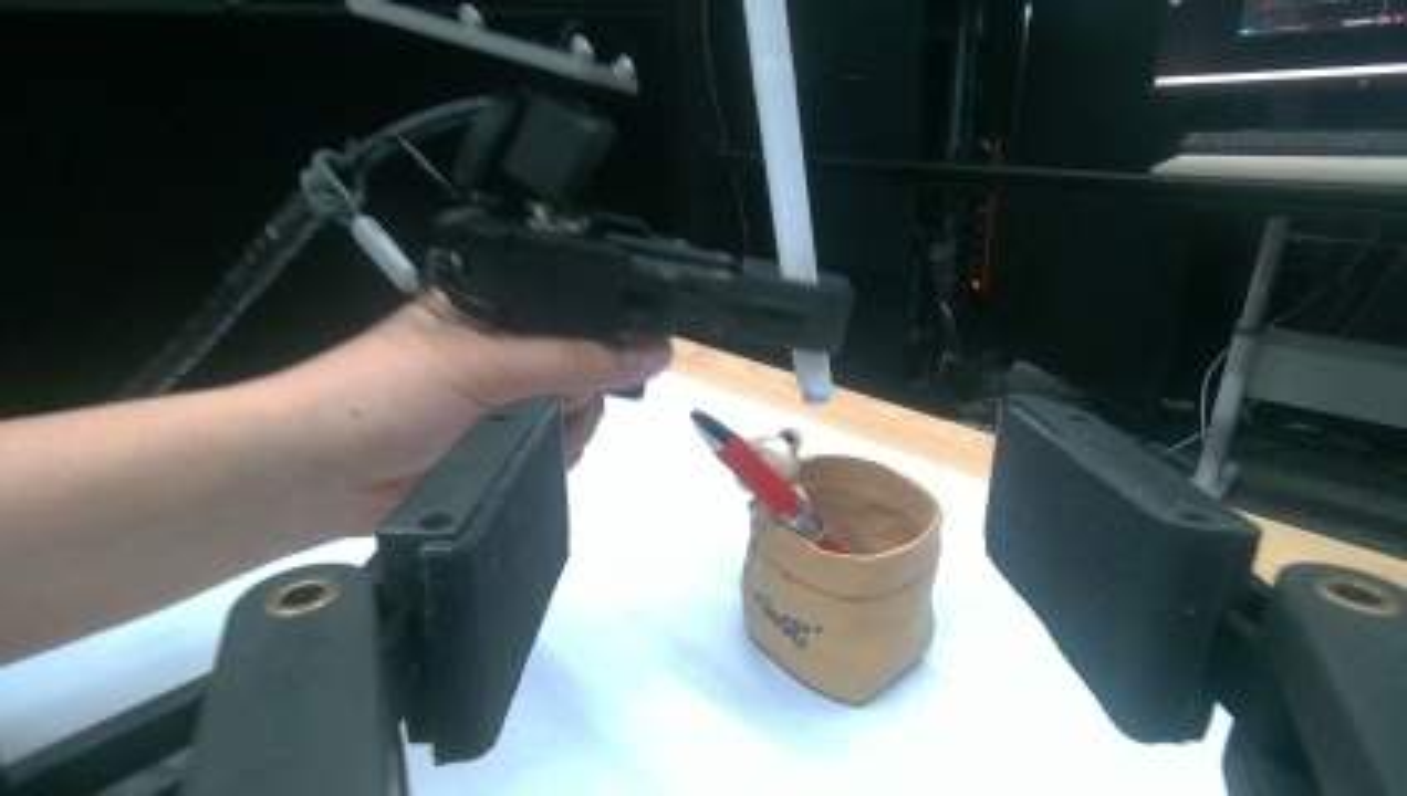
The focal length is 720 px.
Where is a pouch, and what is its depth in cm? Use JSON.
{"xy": [837, 605], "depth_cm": 27.5}
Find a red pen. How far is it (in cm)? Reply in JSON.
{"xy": [744, 462], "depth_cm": 26.5}
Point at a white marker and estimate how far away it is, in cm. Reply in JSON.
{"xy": [784, 164], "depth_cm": 23.3}
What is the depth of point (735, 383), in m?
0.649
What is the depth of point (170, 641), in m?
0.347
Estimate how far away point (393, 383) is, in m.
0.216
